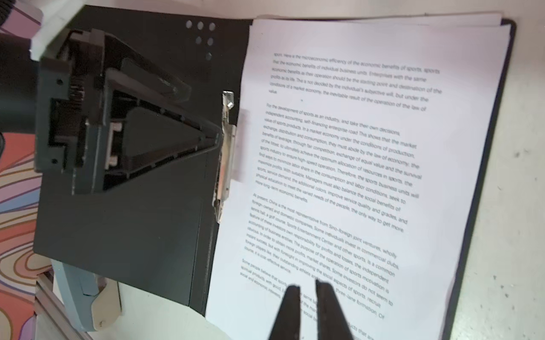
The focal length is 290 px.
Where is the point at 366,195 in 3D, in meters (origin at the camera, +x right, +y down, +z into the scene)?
(0.076, 0.018, 0.226)

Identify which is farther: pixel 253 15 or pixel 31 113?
pixel 253 15

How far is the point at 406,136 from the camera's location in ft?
0.67

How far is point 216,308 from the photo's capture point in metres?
0.34

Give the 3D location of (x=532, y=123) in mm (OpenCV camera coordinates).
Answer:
(163, -27, 157)

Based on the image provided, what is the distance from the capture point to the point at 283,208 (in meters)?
0.28

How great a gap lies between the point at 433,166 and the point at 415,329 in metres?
0.11

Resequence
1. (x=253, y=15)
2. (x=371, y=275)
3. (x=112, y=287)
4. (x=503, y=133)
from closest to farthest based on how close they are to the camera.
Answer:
(x=503, y=133), (x=371, y=275), (x=253, y=15), (x=112, y=287)

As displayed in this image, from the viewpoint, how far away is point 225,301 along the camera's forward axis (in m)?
0.33

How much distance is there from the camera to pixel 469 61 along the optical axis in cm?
17.4

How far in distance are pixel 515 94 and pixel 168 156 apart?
0.23m

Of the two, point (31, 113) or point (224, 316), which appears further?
point (224, 316)

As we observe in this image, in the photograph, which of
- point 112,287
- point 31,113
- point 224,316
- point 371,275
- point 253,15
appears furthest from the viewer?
point 112,287

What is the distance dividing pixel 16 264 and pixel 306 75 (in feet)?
2.14

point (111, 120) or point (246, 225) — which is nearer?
point (111, 120)

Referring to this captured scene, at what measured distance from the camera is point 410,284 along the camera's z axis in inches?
8.35

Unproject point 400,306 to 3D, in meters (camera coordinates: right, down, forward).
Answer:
(0.098, 0.096, 0.218)

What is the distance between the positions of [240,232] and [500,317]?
226 millimetres

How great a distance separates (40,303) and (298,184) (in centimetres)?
62.3

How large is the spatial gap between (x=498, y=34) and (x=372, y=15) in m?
0.09

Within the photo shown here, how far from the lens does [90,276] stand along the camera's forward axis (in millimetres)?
442

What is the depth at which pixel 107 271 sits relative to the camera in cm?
39.5

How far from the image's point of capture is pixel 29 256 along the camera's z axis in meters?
0.62
